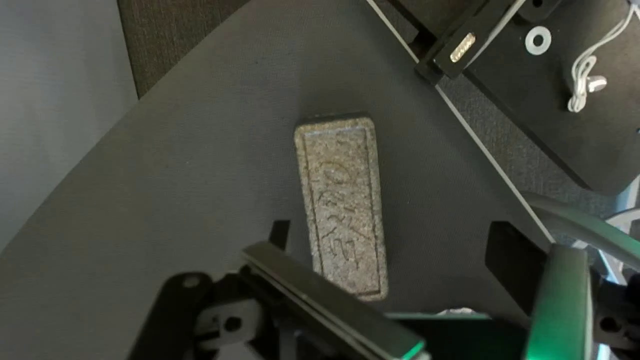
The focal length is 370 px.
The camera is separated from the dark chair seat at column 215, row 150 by 26.6 cm.
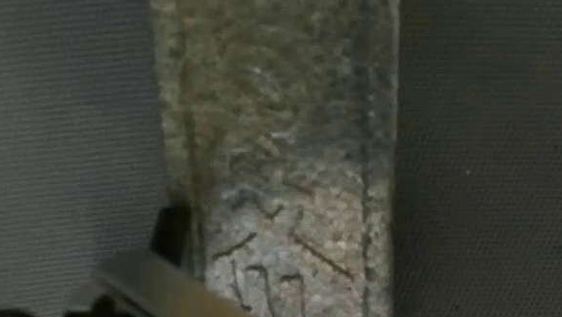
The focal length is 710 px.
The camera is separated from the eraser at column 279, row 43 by 15.7 cm.
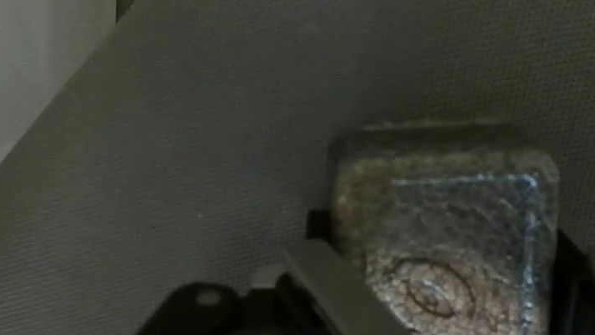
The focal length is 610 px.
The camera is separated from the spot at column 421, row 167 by 13.4 cm.
